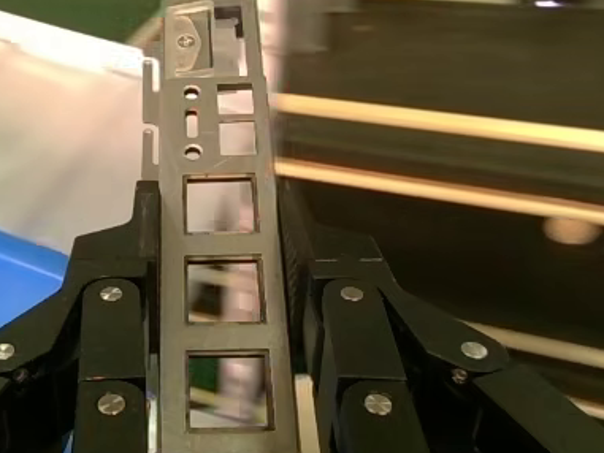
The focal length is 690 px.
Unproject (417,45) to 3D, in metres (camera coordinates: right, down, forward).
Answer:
(0.206, -0.336, 1.317)

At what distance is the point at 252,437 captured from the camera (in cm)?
13.2

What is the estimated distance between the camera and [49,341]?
106 millimetres

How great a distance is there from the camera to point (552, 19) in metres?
1.484

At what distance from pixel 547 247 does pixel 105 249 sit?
1.531m

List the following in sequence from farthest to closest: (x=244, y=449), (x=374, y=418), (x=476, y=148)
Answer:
(x=476, y=148) > (x=244, y=449) > (x=374, y=418)

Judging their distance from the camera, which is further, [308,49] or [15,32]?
[308,49]

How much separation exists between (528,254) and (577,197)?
52.0 cm

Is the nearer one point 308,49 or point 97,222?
point 97,222

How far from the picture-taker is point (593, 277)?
4.966 ft

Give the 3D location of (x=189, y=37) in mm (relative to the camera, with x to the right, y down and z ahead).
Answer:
(-29, -49, 175)

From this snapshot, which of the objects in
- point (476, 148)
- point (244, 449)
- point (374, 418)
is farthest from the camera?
point (476, 148)

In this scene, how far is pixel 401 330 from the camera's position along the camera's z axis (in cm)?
12.0

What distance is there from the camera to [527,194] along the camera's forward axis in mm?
1032

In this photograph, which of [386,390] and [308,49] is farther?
[308,49]

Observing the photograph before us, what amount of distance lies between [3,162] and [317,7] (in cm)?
97.3

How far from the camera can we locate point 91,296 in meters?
0.116

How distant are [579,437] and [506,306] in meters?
1.350

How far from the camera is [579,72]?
51.08 inches

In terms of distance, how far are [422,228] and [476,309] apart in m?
0.228

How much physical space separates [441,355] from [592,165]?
100.6 cm

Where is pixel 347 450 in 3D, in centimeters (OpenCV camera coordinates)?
(0.5, 2.9, 9.2)

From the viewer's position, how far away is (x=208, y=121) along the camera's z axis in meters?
0.162
